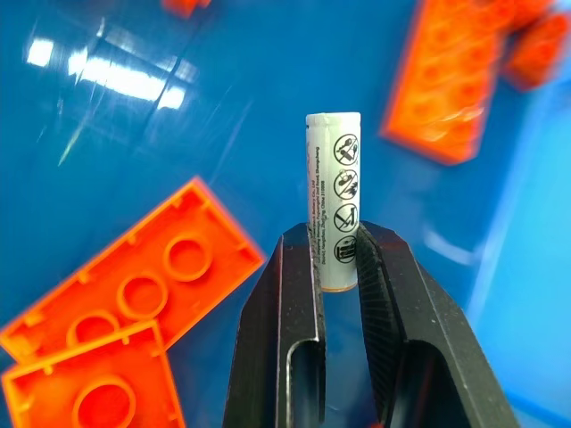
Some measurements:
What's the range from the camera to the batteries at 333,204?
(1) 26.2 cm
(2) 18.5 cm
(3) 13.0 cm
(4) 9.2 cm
(4) 9.2 cm
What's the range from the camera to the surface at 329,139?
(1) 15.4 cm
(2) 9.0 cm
(2) 9.0 cm
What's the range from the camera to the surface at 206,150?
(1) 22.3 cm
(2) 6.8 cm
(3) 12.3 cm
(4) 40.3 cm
(3) 12.3 cm
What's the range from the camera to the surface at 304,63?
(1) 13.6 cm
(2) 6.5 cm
(1) 13.6 cm
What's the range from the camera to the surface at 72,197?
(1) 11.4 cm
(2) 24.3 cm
(1) 11.4 cm
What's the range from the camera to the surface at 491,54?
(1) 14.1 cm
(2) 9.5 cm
(1) 14.1 cm
